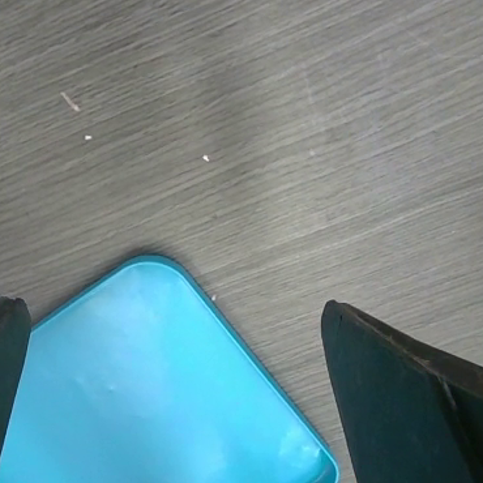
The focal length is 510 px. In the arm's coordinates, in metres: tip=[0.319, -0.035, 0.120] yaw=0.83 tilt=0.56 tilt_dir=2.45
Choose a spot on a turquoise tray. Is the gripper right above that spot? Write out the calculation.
Turquoise tray: at (155, 444)
Spot straight below the gripper: (181, 216)
Offset right in the image ≈ -0.013 m
Offset up in the image ≈ -0.140 m
Image right, in the arm's axes = (cos(yaw), sin(yaw)) = (cos(0.83), sin(0.83)) = (0.675, 0.738)
Image up, in the arm's axes = (-sin(yaw), cos(yaw)) = (-0.738, 0.675)
Move = offset right × image right + offset up × image up = -0.013 × (0.675, 0.738) + (-0.140) × (-0.738, 0.675) = (0.095, -0.104) m
New position = tip + move = (0.319, -0.035) + (0.095, -0.104) = (0.414, -0.139) m
Distance to move = √(0.095² + (-0.104)²) = 0.141 m
Lined up (within 0.02 m)? 0.141 ≥ 0.02, so no
